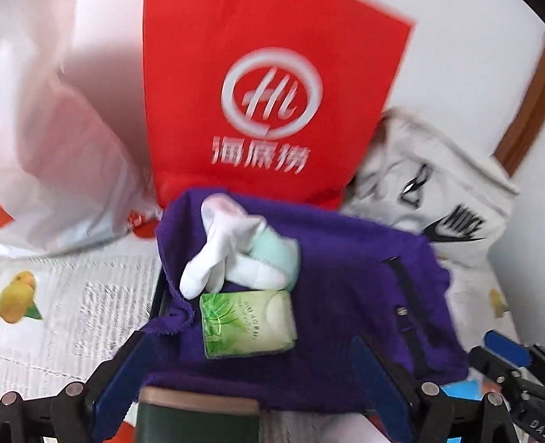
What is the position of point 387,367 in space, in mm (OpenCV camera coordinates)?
(43, 50, 77)

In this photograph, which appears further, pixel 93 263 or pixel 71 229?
pixel 93 263

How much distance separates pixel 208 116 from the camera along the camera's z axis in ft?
0.73

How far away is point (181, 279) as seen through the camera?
21.7 cm

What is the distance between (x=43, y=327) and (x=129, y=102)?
0.951 feet

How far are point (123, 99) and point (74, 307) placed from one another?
26.3cm

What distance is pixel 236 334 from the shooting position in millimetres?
194

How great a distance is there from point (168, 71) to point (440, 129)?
329 mm

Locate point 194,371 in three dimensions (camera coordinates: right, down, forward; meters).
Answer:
(-0.061, 0.117, 0.176)

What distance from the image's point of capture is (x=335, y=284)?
0.28m

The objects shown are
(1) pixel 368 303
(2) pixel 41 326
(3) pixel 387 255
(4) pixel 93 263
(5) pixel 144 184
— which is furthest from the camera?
(3) pixel 387 255

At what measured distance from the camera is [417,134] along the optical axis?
0.30 meters

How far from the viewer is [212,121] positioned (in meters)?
0.23

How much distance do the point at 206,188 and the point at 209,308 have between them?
0.451 feet

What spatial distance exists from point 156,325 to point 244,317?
0.07m

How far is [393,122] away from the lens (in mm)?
305

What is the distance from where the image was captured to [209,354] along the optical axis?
180 mm

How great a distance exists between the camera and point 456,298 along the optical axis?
322 mm

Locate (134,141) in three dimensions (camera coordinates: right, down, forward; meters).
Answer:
(-0.184, -0.116, 0.313)

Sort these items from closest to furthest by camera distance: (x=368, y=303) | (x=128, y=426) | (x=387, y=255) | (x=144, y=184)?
(x=128, y=426)
(x=368, y=303)
(x=144, y=184)
(x=387, y=255)

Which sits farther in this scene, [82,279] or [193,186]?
[193,186]

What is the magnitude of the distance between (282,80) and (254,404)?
24.5 cm

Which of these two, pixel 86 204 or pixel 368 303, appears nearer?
pixel 86 204
